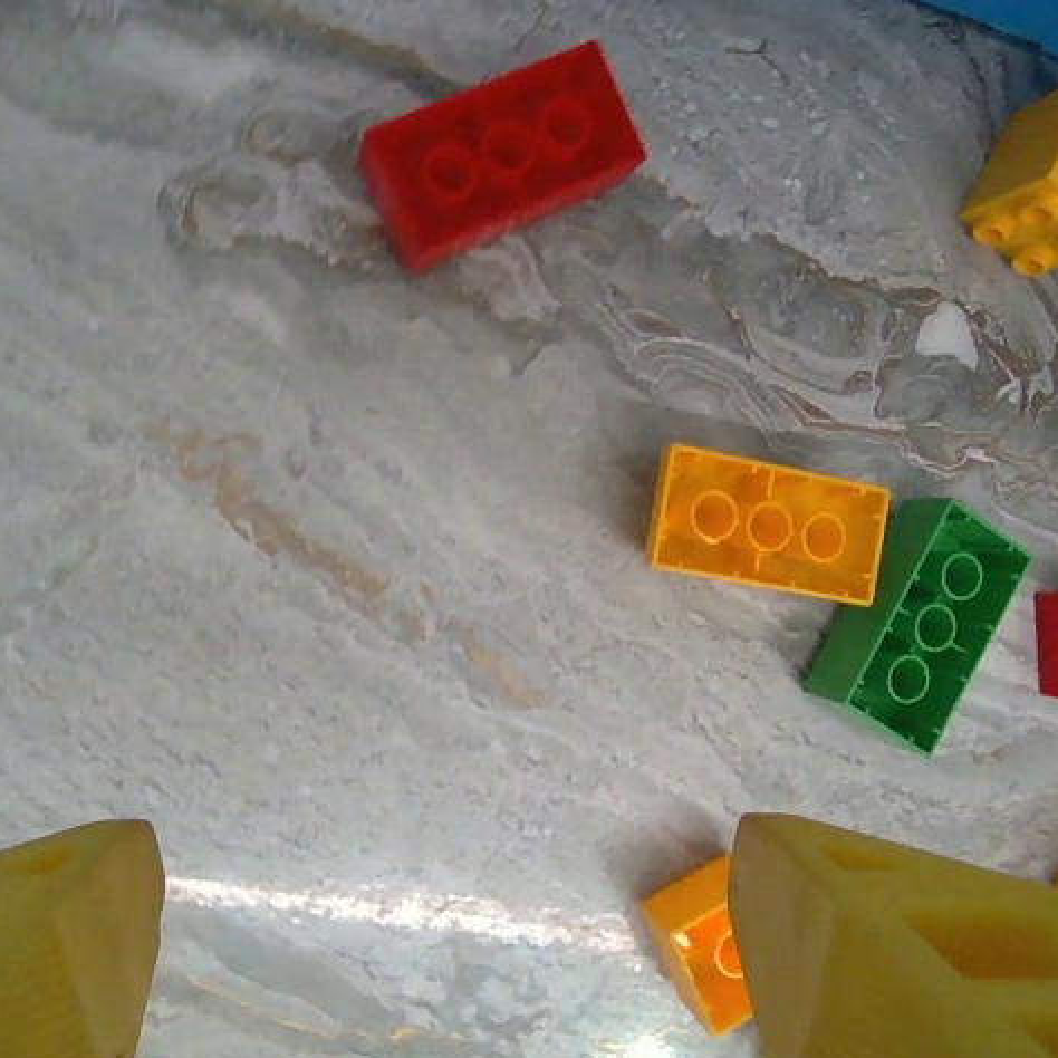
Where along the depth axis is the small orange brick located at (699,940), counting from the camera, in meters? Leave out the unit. 0.223
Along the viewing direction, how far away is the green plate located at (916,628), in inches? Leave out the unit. 9.2
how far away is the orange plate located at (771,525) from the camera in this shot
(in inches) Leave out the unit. 9.0
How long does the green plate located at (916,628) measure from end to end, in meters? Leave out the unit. 0.061
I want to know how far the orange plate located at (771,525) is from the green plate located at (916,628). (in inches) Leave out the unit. 2.0
